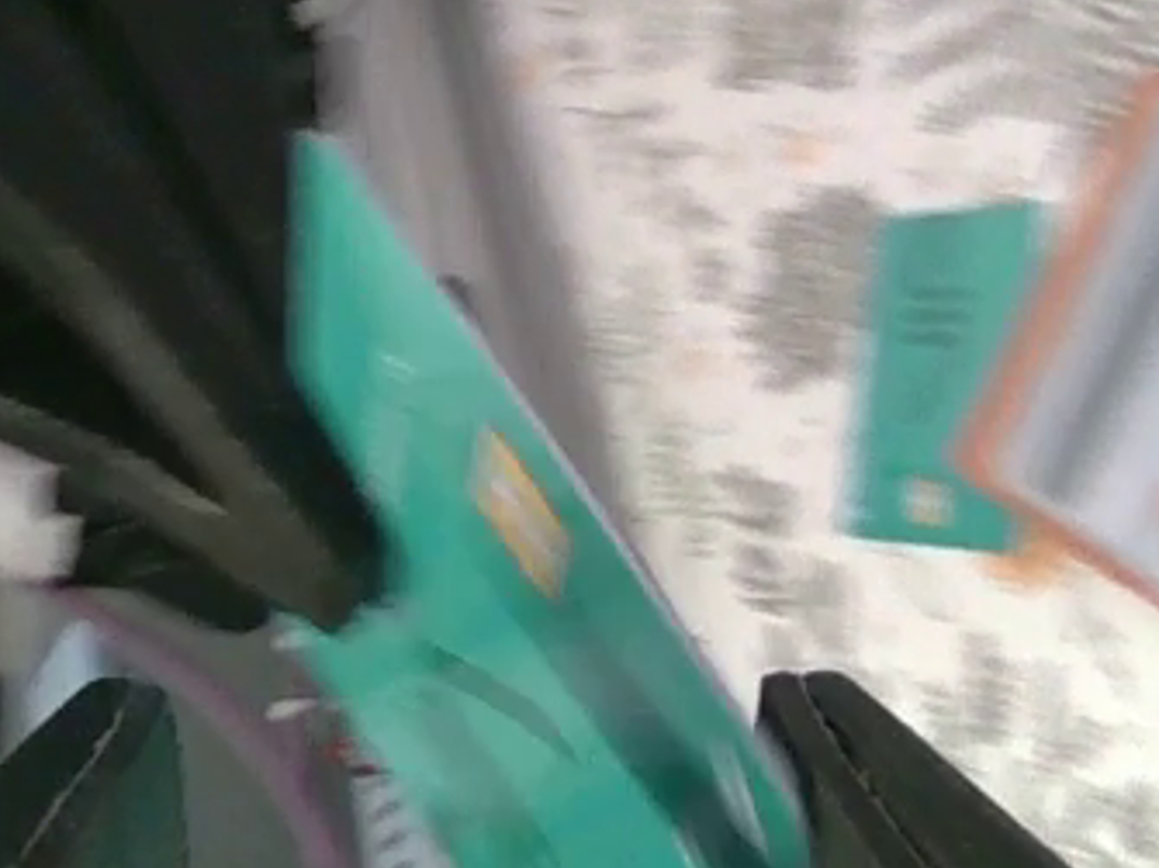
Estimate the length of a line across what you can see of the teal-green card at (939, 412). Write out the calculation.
True size ≈ 8.5 cm
Endpoints: (929, 545), (956, 211)
Size in the image = √((956 − 929)² + (545 − 211)²) = 335 px
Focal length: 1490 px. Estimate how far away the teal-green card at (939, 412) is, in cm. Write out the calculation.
Depth = focal length × true size ÷ size in the image = 1490 × 8.5 ÷ 335 = 37.8 cm
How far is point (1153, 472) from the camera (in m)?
0.302
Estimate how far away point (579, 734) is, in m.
0.110
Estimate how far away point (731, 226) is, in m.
0.455
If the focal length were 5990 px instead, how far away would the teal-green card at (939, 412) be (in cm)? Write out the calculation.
Depth = focal length × true size ÷ size in the image = 5990 × 8.5 ÷ 335 = 152.0 cm
